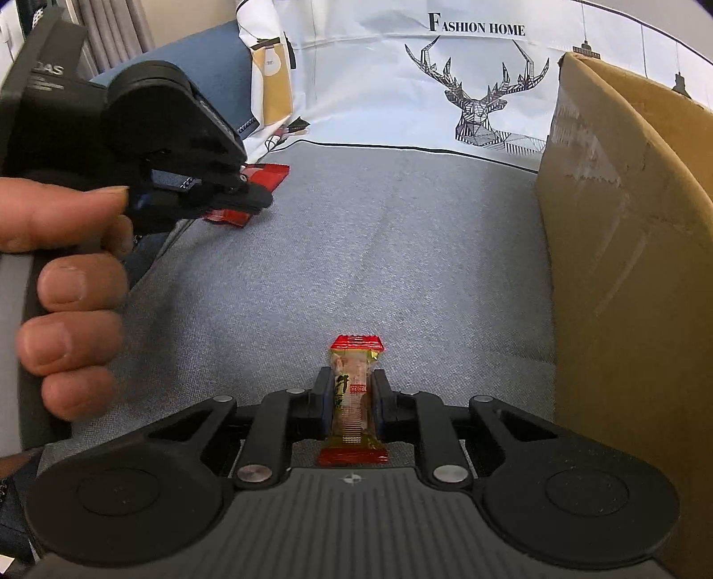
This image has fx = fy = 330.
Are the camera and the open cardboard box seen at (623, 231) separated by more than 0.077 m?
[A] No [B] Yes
B

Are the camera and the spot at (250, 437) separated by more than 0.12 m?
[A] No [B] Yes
A

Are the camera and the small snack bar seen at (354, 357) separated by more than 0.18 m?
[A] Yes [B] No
B

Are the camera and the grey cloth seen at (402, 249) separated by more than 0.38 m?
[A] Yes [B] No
B

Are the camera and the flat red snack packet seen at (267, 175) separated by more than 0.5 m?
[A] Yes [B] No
B

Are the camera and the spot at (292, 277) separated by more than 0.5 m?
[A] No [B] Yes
A

